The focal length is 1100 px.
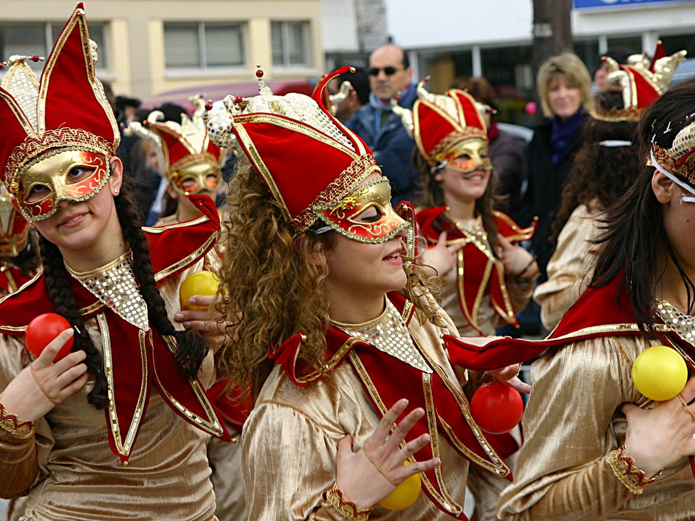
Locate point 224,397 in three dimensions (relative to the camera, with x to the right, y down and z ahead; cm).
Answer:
(-47, 53, 420)

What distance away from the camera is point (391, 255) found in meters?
3.03

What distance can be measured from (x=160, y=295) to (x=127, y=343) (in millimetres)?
203

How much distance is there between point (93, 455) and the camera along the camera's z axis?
352cm

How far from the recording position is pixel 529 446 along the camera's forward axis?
9.27 feet

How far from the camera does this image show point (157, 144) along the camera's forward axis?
6.45m

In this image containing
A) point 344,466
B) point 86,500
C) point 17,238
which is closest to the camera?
point 344,466

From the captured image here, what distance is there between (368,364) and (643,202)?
86 centimetres

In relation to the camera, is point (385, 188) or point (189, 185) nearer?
point (385, 188)

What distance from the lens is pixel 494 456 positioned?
123 inches

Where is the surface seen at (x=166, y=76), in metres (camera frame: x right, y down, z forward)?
(-3.73, -3.78, 22.62)

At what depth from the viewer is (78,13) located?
11.4 feet

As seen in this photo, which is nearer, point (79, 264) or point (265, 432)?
point (265, 432)

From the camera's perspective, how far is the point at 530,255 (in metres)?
6.31

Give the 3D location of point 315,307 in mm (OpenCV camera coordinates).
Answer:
(-87, 130, 3026)

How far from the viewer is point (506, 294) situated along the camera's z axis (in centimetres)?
610

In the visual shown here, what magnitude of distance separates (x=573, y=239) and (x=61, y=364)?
9.16 feet

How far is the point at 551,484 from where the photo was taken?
108 inches

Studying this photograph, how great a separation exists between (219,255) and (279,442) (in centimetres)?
99

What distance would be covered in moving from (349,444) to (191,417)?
0.75 metres

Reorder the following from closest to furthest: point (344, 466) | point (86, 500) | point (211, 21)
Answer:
point (344, 466) < point (86, 500) < point (211, 21)

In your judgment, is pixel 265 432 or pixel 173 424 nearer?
pixel 265 432

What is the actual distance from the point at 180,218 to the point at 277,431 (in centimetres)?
335
